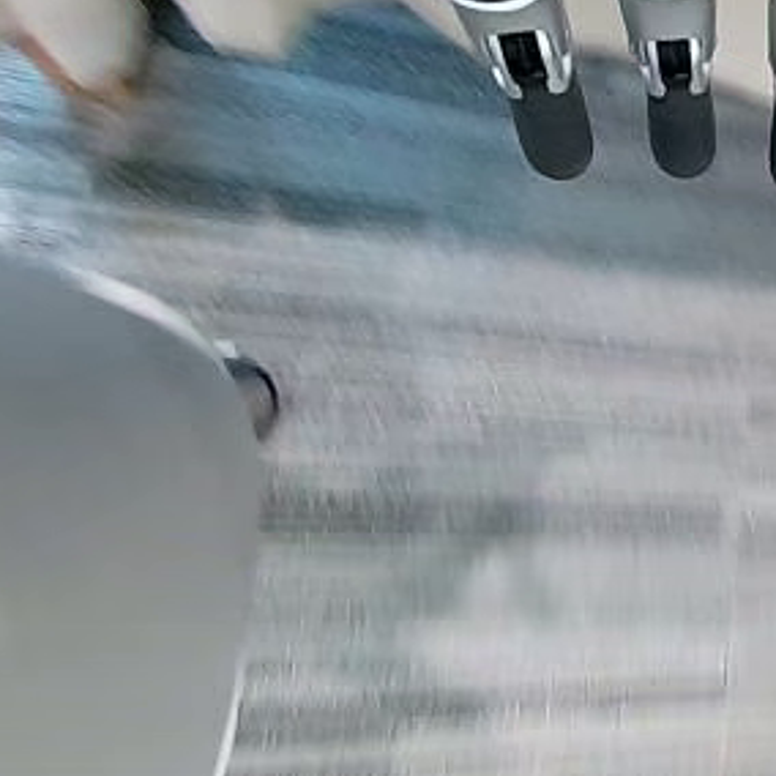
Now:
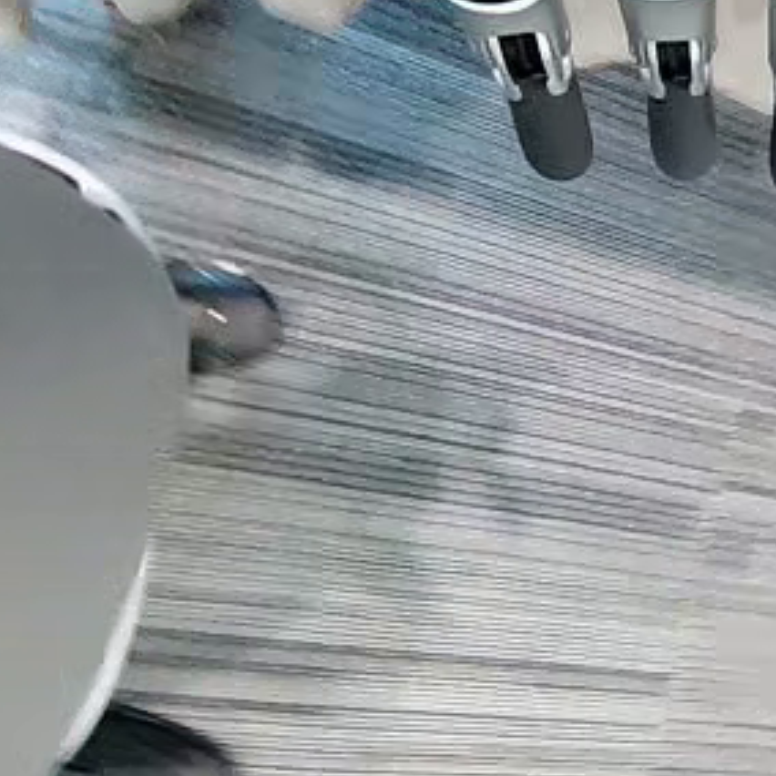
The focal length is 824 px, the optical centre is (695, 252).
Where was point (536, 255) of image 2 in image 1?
[525, 278]
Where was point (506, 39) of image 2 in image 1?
on the gripper
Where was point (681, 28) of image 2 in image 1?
on the gripper
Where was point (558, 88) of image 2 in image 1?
on the gripper
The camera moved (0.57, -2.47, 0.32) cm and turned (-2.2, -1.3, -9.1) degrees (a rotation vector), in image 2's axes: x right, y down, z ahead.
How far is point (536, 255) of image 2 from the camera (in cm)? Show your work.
Match in image 1: (525, 278)
Lens distortion: small
Corrected for the turn = (525, 278) rotated by (2.2, 1.3, 9.1) degrees = (545, 221)
Parallax in y = 221 - 255 = -34 px
Pixels from centre = 221 - 252 = -31 px
Depth = (focal length · move down - pixels from centre · move ahead) / parallax = (824 · (-2.47) - (-31) · 0.32) / (-34) = (-2035.28 - (-9.92)) / (-34) = -2025.36 / (-34) = 59.6 cm
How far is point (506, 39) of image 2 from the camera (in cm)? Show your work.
Match in image 1: it moves with the camera, so can't triangulate
Estimated depth ≈ 13.3 cm
